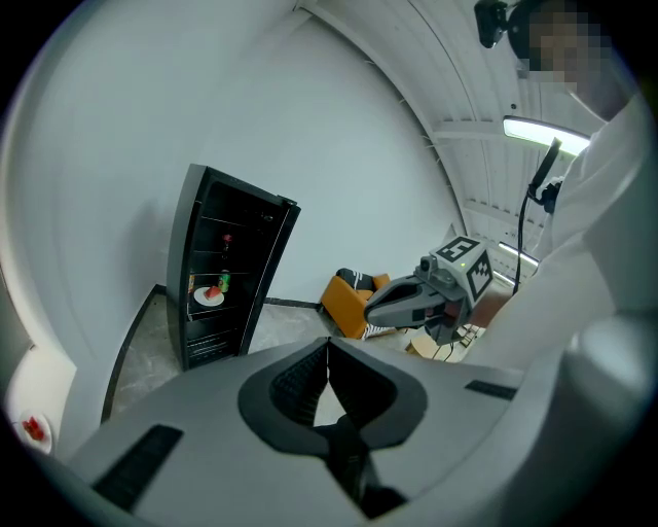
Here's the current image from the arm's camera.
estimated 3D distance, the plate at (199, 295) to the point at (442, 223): 3.37 m
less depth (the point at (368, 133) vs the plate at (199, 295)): the plate at (199, 295)
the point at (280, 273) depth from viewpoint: 1.51 m
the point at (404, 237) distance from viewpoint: 2.09 m
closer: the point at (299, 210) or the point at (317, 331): the point at (299, 210)
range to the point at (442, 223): 2.42 m
